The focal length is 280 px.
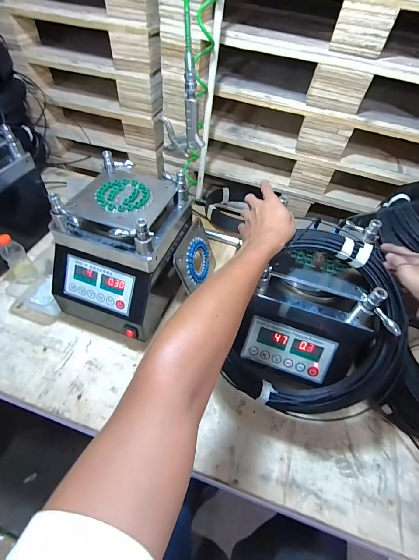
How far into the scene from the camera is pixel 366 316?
1.465 ft

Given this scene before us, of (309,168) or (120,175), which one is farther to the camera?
(309,168)

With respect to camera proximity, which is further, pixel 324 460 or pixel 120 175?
pixel 120 175

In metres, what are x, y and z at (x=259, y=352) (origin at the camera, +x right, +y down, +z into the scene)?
(0.094, 0.136, 0.533)

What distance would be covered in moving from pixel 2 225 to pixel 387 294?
95.1 cm

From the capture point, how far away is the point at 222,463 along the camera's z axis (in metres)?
0.529

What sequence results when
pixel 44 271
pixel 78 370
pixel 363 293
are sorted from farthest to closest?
1. pixel 44 271
2. pixel 78 370
3. pixel 363 293

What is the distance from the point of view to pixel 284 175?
101.6 centimetres

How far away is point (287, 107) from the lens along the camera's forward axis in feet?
2.640

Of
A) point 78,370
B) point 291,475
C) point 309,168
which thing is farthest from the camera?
point 309,168

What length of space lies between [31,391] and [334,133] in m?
1.001

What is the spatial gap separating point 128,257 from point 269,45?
676mm

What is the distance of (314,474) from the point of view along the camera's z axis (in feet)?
1.723

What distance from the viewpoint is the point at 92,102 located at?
101.3 cm

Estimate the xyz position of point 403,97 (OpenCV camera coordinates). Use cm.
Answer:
(58.7, -55.2, 85.8)

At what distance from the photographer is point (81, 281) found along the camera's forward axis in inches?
23.31

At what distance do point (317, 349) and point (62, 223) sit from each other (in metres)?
0.529

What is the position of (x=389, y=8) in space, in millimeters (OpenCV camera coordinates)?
(389, -586, 613)

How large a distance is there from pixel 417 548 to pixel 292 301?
450 millimetres

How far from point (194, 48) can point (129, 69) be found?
24.5 cm

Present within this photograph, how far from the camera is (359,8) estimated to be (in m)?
0.631

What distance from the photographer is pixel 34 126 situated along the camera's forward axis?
106.6 centimetres

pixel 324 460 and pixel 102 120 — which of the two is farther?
pixel 102 120
